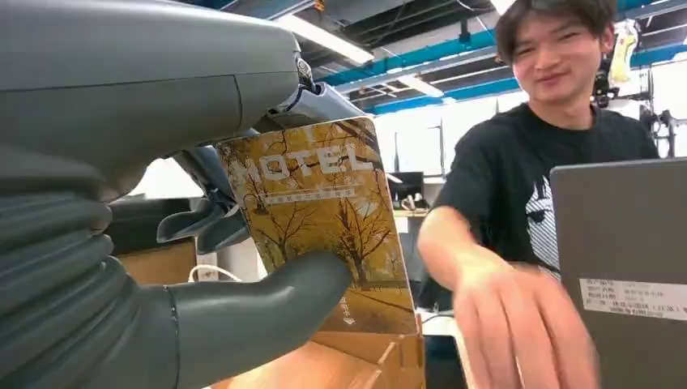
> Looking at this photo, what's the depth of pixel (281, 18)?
10.5 ft
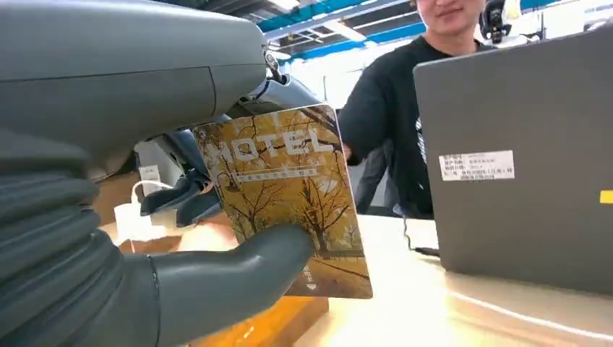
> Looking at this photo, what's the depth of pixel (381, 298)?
1.1 ft
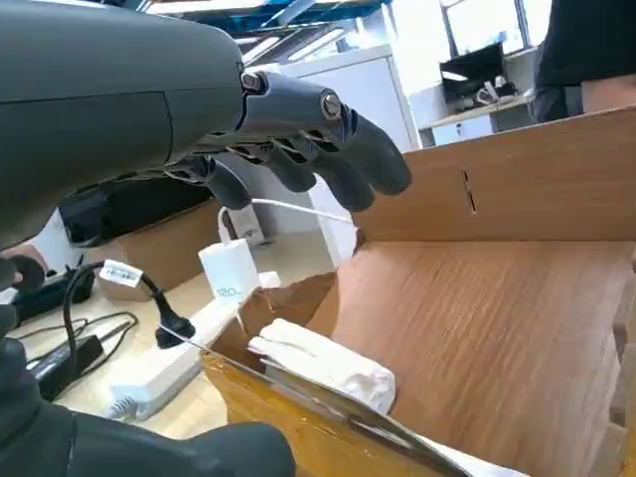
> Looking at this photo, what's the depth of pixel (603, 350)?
0.5 ft
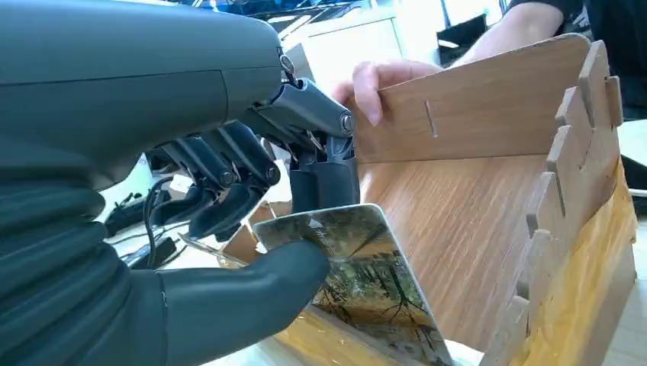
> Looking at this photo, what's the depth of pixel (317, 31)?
1.5 ft
